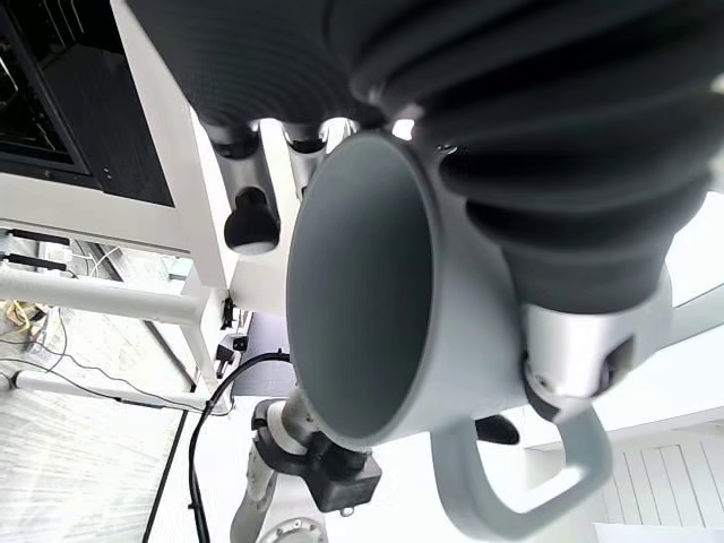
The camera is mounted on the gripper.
Between the spot at pixel (x=50, y=458) and the spot at pixel (x=410, y=412), the object deeper in the scene is the spot at pixel (x=50, y=458).
Relative to the camera, the spot at pixel (x=131, y=63) sits at a depth of 26.4 centimeters.
Looking through the camera, the spot at pixel (x=329, y=369) is about 12.1 centimeters away.
The depth at the spot at pixel (x=153, y=39) is 7.2 centimeters.
Looking through the camera, the spot at pixel (x=108, y=465) is about 170.9 centimeters away.
From where the picture was taken, the spot at pixel (x=448, y=372) is about 8.0 centimeters away.
